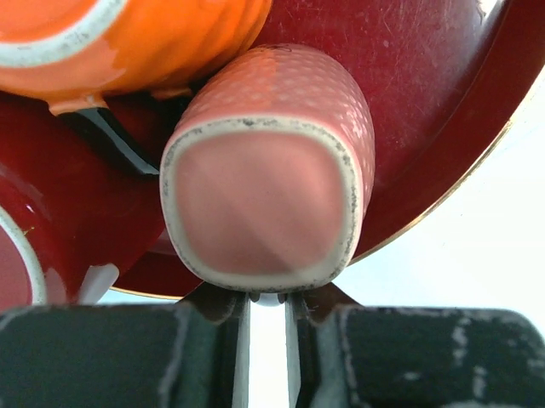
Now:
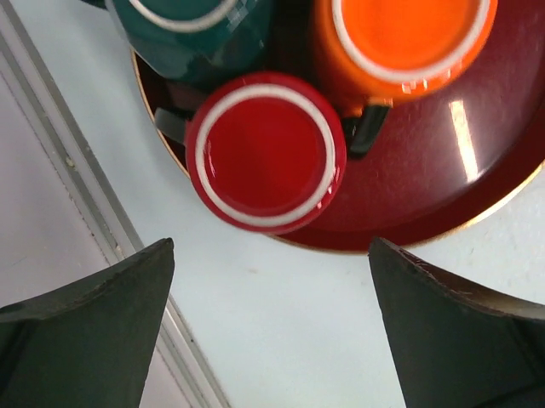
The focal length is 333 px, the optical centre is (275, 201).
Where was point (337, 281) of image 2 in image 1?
[259, 319]
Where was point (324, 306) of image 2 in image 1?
[254, 348]
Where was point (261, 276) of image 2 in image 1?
hidden
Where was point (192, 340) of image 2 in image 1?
hidden
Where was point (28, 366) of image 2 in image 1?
on the gripper
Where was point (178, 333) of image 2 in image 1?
hidden
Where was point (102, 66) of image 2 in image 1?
out of view
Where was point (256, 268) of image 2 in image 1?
hidden
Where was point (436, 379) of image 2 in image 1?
on the gripper
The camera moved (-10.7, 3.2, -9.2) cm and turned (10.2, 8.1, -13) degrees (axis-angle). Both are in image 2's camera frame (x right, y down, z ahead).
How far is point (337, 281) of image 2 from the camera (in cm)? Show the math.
In image 1: (259, 319)
Lens distortion: small
With the camera's turn undone = (259, 319) rotated by (-10.2, -8.1, 13) degrees = (172, 381)
Shift in x = 172 - 337 = -165 px
Pixels from centre = 172 - 275 = -103 px
Depth = (focal length * move right - pixels from centre * move ahead) / shift = (333 * (-10.7) - (-103) * (-9.2)) / (-165) = (-3563.1 - 947.6) / (-165) = -4510.7 / (-165) = 27.3 cm
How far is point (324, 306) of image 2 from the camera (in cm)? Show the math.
In image 1: (254, 348)
Lens distortion: small
With the camera's turn undone = (254, 348) rotated by (-10.2, -8.1, 13) degrees = (157, 415)
Shift in x = 157 - 324 = -167 px
Pixels from centre = 157 - 275 = -118 px
Depth = (focal length * move right - pixels from centre * move ahead) / shift = (333 * (-10.7) - (-118) * (-9.2)) / (-167) = (-3563.1 - 1085.6) / (-167) = -4648.7 / (-167) = 27.8 cm
